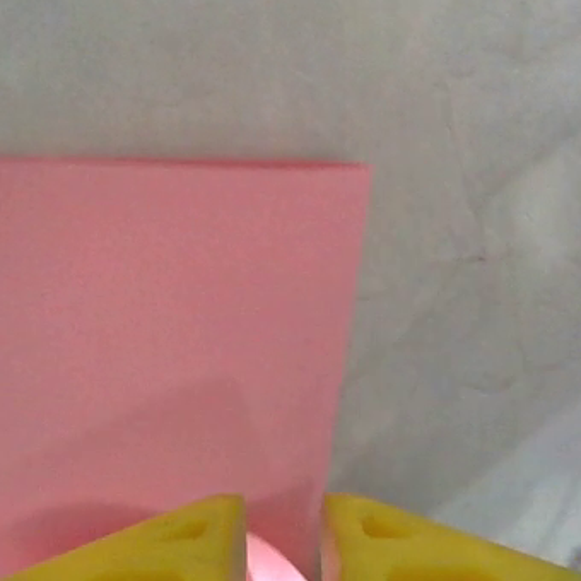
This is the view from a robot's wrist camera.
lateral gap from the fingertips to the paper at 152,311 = 1.2 inches left.
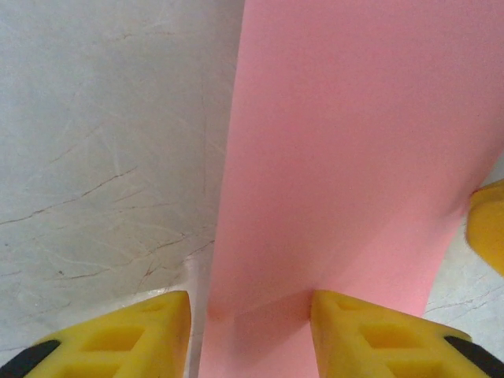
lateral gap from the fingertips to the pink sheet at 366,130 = 1.5 inches right.
